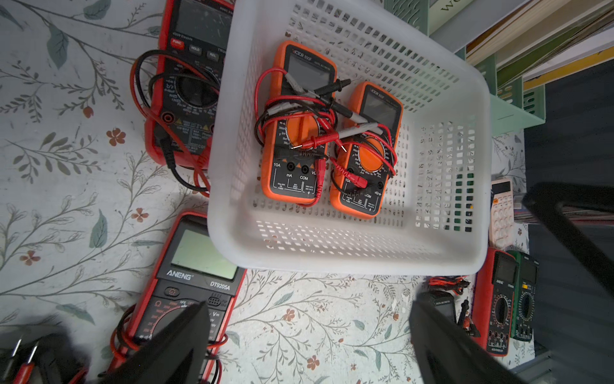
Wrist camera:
Which side of the image centre has room free of the red multimeter seen at (195, 32), right or left? Answer: right
Dragging the mouse pointer from the orange multimeter seen at (374, 103) to the red-cased rectangular multimeter seen at (195, 276) in this image, which way would it move, left or right? Answer: left
If the camera were rotated 180 degrees about its viewing axis, would the red multimeter seen at (195, 32) appear to the left of the gripper? Answer: no
If a bug swapped left and right in a detector, which object would it wrongly call the left one, the red-cased rectangular multimeter seen at (195, 276) or the orange multimeter seen at (374, 103)? Answer: the orange multimeter
